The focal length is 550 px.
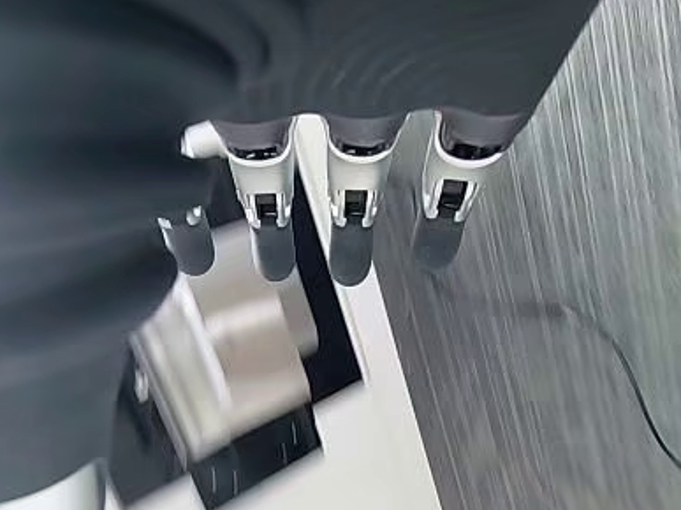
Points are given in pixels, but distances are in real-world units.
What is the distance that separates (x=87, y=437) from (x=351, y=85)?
0.185 feet

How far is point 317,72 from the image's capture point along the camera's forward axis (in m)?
0.07

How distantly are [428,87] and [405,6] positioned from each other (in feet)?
0.06

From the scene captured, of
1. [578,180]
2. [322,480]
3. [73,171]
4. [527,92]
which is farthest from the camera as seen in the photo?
[322,480]

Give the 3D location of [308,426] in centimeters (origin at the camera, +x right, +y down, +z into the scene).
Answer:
(-5.4, 29.6, 91.9)

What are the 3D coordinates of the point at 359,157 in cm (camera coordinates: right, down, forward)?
(0.5, -2.4, 15.0)

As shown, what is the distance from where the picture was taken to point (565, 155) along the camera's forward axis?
645 mm

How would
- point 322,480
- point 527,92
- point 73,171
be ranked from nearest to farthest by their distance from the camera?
point 73,171
point 527,92
point 322,480

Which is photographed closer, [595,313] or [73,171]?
[73,171]

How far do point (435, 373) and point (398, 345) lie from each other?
71mm

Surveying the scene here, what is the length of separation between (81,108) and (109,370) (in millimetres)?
28

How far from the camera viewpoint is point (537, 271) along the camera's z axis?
0.72 metres

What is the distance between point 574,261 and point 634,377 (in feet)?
0.53

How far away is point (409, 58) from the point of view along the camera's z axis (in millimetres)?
76

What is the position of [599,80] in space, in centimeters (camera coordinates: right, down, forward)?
(25.3, -16.7, 60.3)

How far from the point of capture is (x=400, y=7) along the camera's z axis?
0.222 ft

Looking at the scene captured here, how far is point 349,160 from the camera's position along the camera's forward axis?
151mm

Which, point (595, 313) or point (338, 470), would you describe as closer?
point (595, 313)

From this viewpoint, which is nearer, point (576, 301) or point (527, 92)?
point (527, 92)

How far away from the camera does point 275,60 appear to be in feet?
0.22

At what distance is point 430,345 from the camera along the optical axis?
83.9cm

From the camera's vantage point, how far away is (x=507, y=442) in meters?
0.82

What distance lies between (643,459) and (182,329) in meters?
0.72
